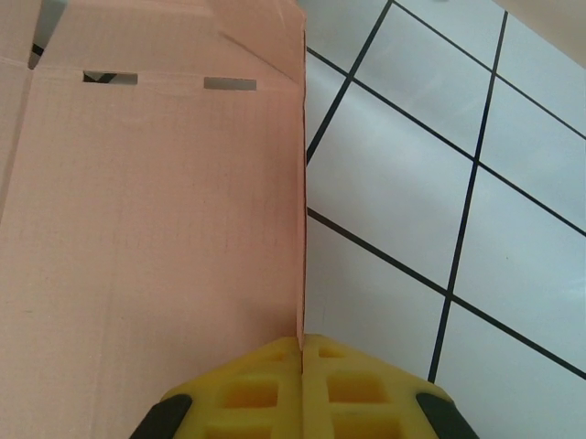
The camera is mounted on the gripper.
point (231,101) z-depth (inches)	6.1
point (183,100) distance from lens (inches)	6.0
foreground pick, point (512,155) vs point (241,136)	point (241,136)
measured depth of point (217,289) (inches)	5.1
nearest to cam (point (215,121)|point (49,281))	point (49,281)
